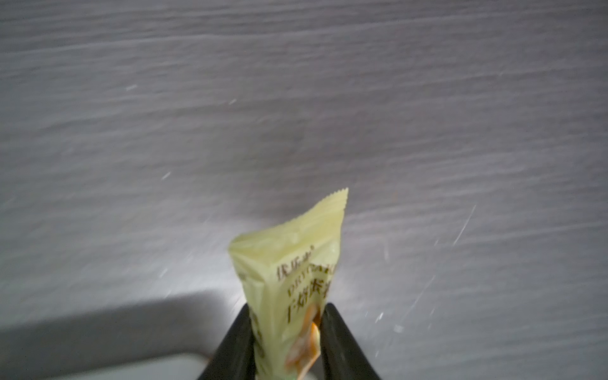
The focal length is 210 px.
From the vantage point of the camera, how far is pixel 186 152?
0.123 meters

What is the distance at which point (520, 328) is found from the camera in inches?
6.17

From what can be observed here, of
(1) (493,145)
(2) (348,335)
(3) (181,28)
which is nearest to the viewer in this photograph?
(2) (348,335)

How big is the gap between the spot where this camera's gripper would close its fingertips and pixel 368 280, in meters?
0.068

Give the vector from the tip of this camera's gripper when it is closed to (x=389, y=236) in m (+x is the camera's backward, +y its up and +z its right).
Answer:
(-0.043, 0.023, 0.060)

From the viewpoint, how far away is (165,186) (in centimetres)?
12.5

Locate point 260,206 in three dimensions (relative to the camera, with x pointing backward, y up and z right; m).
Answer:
(-0.130, -0.009, -0.021)

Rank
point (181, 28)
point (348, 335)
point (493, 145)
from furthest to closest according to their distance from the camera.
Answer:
point (493, 145), point (181, 28), point (348, 335)

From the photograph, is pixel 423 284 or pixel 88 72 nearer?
pixel 88 72

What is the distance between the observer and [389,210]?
5.31 inches

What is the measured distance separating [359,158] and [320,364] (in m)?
0.098

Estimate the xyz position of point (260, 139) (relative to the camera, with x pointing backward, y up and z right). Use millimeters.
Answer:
(-124, 28, -21)

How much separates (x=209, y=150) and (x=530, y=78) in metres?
0.193

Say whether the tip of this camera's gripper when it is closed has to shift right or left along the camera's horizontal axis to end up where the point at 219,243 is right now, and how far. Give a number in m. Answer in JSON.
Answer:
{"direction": "left", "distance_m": 0.048}

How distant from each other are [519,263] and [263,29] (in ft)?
0.709

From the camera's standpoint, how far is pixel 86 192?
0.123 meters

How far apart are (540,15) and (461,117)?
0.213ft

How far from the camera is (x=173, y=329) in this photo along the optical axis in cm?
14.2

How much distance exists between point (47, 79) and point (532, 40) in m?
0.269

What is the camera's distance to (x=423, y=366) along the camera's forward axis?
158mm

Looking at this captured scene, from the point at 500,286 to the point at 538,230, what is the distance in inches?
1.70

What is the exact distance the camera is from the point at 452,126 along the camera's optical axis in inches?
5.05

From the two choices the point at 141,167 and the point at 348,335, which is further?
the point at 141,167

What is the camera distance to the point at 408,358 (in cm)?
15.6

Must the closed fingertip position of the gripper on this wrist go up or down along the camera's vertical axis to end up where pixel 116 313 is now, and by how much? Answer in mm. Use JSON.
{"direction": "down", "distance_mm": 23}

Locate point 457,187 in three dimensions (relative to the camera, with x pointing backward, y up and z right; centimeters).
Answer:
(-13.5, 0.2, 10.3)
